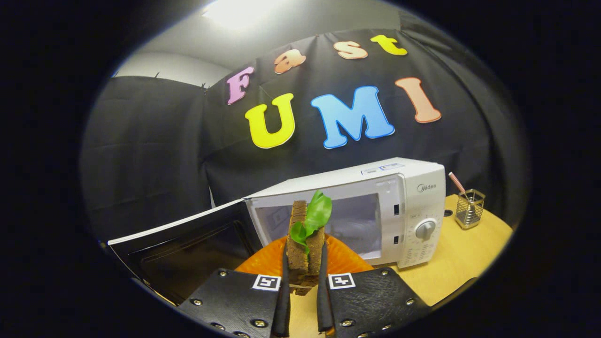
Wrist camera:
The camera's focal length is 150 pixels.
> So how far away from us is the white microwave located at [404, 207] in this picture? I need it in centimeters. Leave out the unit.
19.8
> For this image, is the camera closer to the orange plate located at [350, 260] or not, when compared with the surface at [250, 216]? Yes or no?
Yes
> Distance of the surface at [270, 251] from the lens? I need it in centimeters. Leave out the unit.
10.4
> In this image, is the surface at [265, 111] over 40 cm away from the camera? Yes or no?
Yes
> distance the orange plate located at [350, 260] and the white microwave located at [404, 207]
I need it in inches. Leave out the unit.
6.5
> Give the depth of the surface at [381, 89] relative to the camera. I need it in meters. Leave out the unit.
0.548
